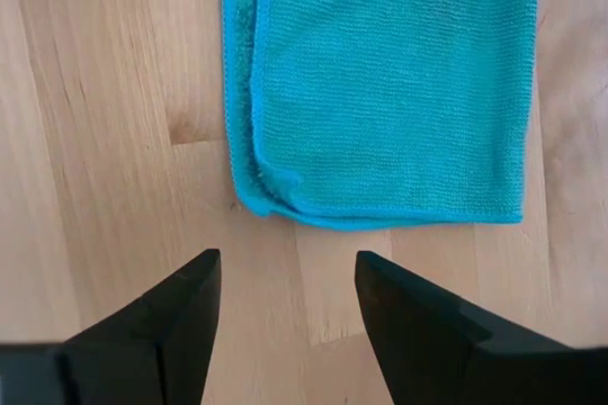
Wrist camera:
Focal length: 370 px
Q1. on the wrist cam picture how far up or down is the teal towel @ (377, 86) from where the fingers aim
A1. up: 4.7 cm

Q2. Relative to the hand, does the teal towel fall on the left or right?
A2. right

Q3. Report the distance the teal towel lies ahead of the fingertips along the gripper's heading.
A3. 8.0 cm

